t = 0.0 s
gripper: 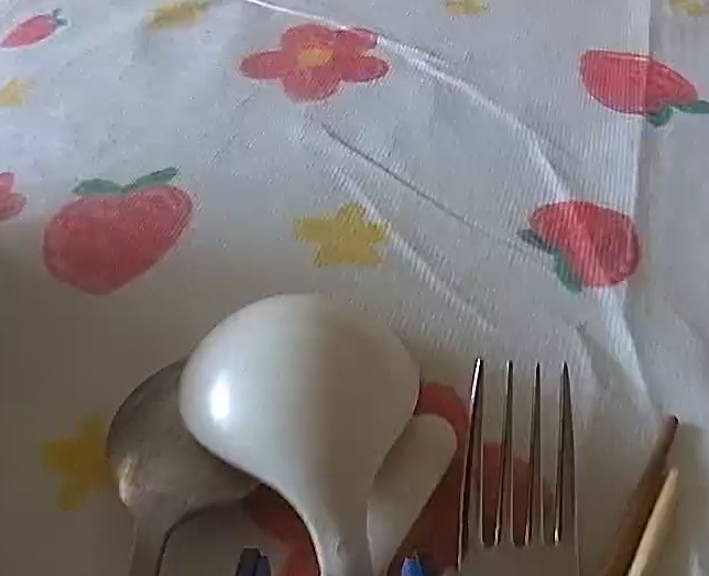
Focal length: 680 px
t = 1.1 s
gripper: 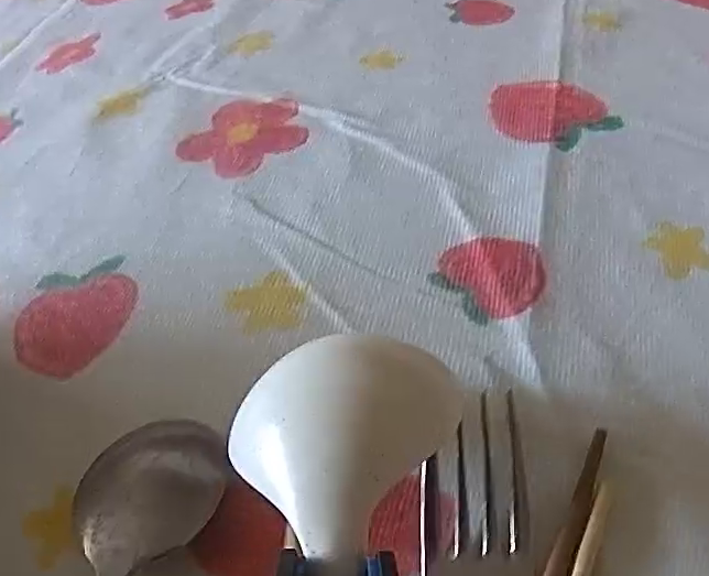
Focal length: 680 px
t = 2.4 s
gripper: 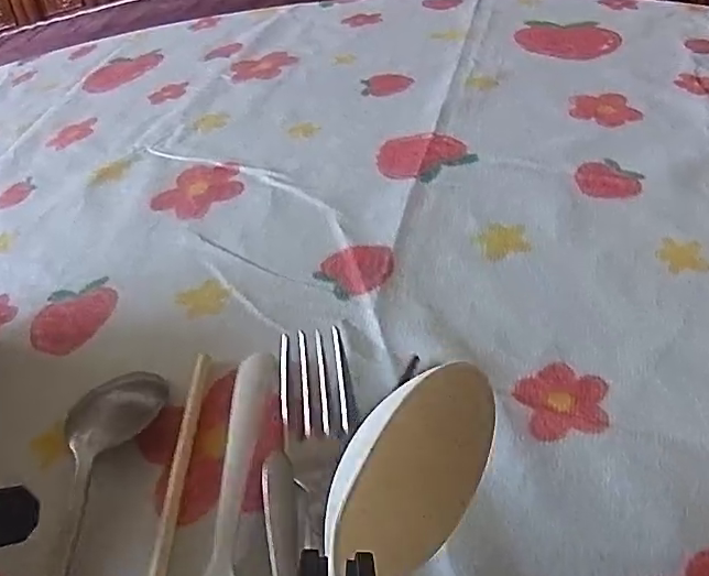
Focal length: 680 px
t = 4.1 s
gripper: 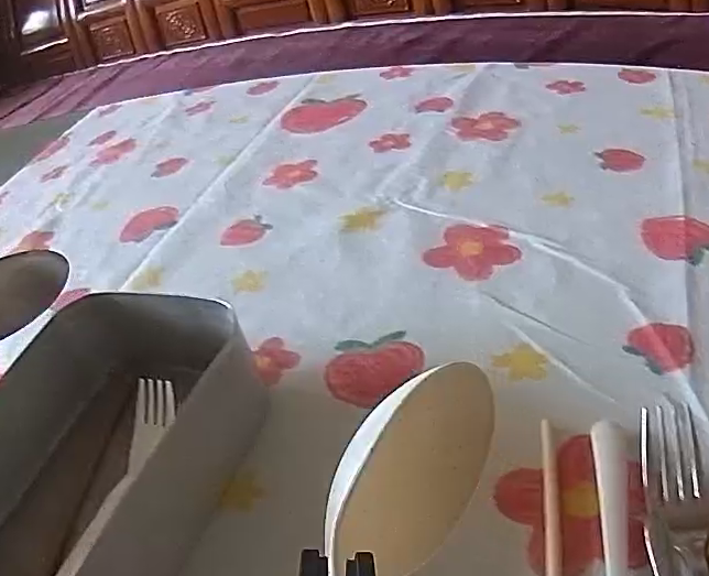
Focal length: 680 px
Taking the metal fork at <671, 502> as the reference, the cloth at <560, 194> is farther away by 0.190 metres.
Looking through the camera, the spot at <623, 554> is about 0.221 metres away.
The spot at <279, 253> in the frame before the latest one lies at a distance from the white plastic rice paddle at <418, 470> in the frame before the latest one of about 0.191 metres.
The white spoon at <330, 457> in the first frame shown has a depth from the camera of 0.129 metres.
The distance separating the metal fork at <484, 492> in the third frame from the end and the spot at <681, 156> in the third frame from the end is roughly 0.160 metres.
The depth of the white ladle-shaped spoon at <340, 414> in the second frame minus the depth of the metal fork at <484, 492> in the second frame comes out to -0.022 metres.
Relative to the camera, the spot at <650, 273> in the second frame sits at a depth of 0.202 metres.
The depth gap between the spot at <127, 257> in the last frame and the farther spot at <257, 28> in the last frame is 0.917 metres.
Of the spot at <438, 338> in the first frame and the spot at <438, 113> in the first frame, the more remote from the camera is the spot at <438, 113> in the first frame.
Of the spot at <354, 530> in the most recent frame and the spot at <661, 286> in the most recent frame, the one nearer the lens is the spot at <354, 530> in the most recent frame.
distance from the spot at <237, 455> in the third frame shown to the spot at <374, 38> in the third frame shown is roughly 0.382 metres
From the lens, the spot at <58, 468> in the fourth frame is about 0.324 metres away.
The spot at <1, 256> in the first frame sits 0.202 metres from the camera.
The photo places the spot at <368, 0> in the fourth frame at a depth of 1.285 metres.
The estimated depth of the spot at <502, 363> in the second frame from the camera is 0.187 metres.
